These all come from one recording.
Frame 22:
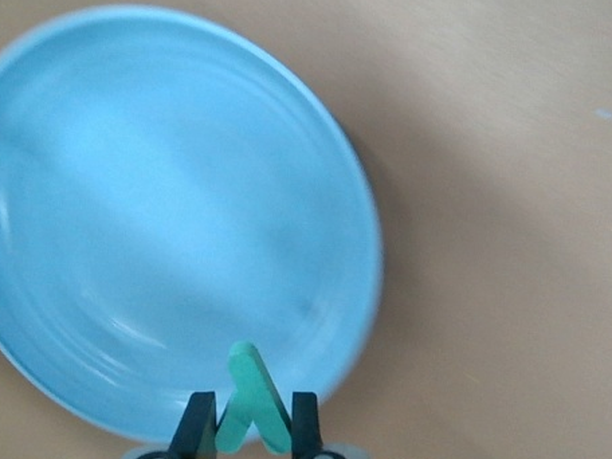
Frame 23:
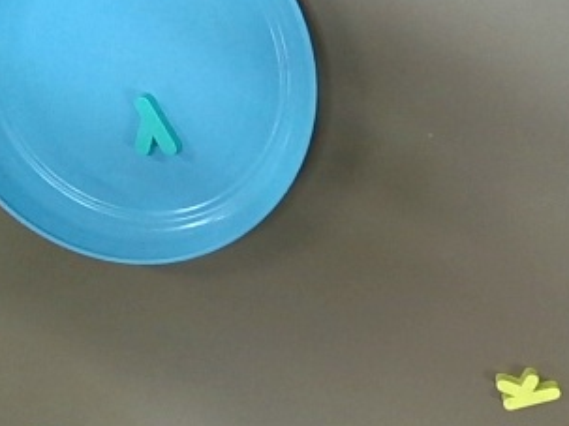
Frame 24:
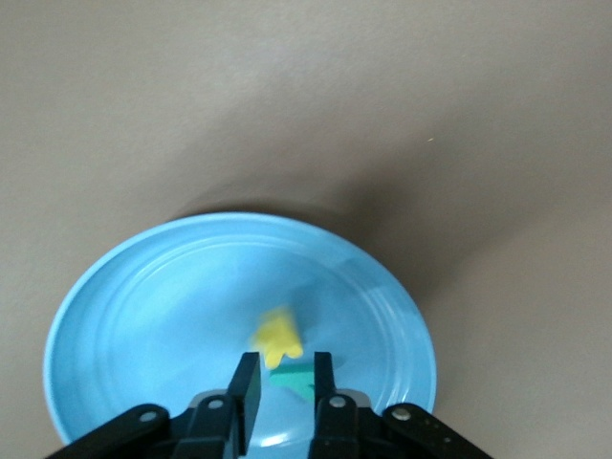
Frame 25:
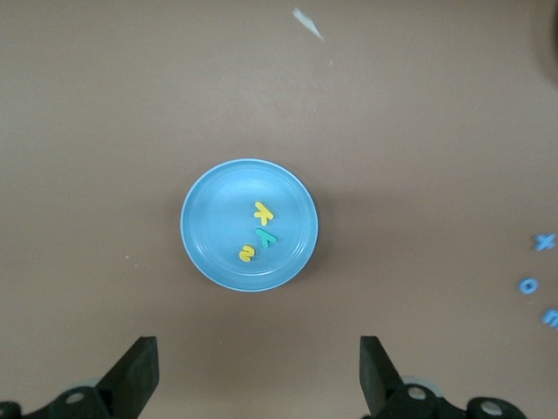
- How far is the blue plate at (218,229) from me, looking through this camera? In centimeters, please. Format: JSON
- {"answer_cm": 51.2}
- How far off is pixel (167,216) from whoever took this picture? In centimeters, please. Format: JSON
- {"answer_cm": 51.7}
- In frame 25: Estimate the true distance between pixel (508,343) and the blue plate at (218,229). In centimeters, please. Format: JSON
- {"answer_cm": 51.0}
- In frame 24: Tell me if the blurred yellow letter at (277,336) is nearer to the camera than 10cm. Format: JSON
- {"answer": false}
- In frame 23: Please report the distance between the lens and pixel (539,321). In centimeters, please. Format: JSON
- {"answer_cm": 40.6}
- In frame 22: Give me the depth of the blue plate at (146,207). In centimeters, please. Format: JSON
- {"answer_cm": 23.4}
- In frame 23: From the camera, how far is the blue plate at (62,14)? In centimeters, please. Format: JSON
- {"answer_cm": 37.0}
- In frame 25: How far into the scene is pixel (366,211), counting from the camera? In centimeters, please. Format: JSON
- {"answer_cm": 51.4}
